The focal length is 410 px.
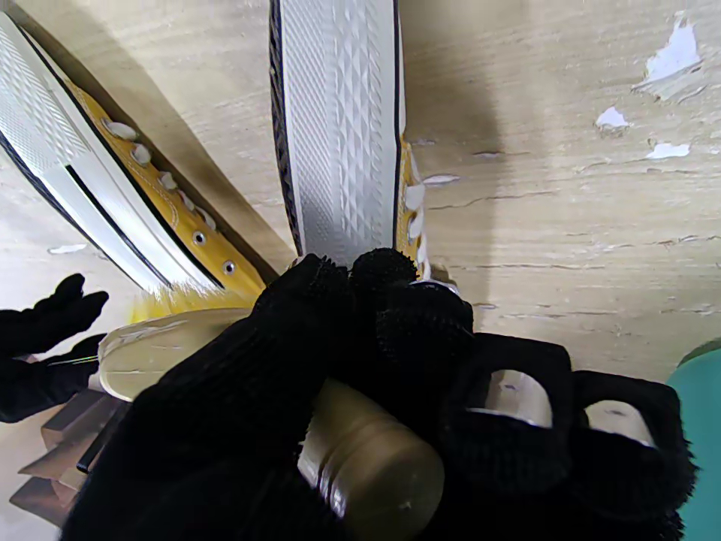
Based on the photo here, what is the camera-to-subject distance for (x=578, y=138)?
152 millimetres

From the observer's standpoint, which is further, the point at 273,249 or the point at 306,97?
the point at 273,249

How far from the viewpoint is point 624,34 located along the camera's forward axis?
0.12 m

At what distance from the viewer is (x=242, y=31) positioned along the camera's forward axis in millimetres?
175

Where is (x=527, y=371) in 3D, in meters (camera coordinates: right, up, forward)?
(0.030, -0.018, 0.072)

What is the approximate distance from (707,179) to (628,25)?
0.216ft

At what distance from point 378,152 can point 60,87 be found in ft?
0.58

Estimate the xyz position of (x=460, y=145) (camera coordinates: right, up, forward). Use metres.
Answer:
(0.043, 0.053, 0.174)

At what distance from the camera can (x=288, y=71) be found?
0.11 meters

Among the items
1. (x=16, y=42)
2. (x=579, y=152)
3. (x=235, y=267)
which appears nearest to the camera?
(x=579, y=152)

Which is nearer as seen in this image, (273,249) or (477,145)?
(477,145)

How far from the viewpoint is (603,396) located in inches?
2.75

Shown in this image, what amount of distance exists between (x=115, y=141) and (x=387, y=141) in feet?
0.56

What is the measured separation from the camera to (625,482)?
6.0cm

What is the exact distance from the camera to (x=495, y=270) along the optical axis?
8.68 inches

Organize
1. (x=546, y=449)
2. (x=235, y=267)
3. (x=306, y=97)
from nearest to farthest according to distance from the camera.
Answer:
(x=546, y=449)
(x=306, y=97)
(x=235, y=267)

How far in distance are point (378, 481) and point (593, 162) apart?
0.15 meters

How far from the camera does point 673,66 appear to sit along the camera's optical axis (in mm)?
124

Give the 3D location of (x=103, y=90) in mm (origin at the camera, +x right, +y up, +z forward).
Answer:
(-137, 96, 233)

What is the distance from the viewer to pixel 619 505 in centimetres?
5.9

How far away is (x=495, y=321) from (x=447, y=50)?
0.528 feet

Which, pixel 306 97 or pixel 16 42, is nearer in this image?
pixel 306 97

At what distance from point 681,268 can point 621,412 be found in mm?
148
